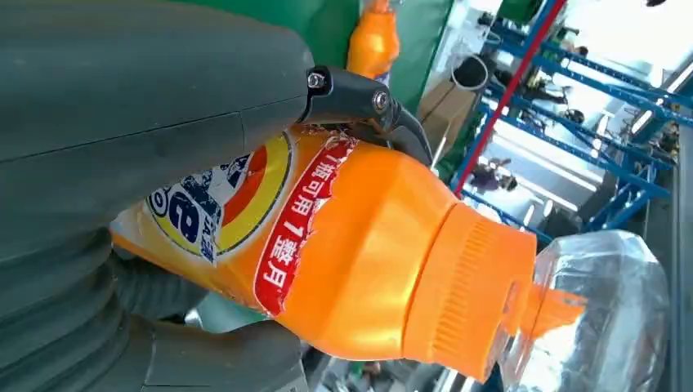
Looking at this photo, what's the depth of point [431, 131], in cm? 99.1
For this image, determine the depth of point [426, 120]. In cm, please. 98.5
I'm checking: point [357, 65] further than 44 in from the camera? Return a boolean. False
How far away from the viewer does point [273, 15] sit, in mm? 388
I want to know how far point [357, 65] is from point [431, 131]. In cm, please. 52.9
